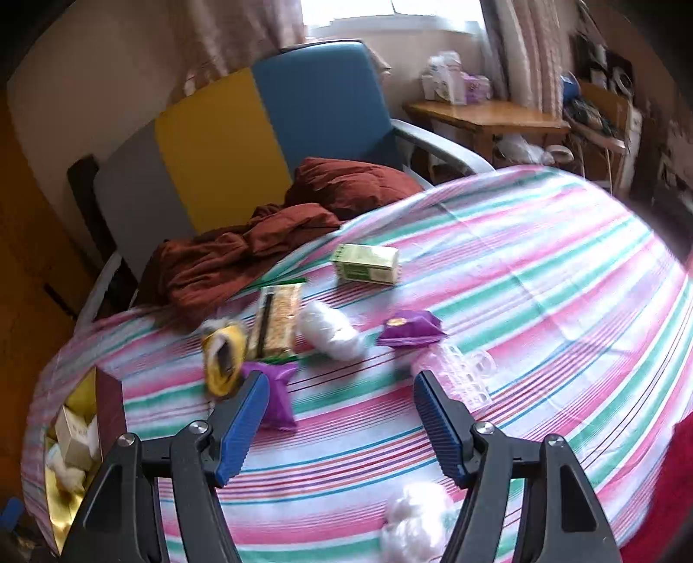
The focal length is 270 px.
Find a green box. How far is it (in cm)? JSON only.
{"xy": [366, 264], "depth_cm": 28.1}
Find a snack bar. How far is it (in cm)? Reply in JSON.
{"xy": [277, 321], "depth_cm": 27.1}
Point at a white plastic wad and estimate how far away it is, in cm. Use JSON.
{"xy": [412, 516], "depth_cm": 12.5}
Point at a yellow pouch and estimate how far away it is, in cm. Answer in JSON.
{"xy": [223, 351], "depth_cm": 23.0}
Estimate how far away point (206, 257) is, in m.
0.329
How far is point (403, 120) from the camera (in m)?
0.941
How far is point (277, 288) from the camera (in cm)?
30.0
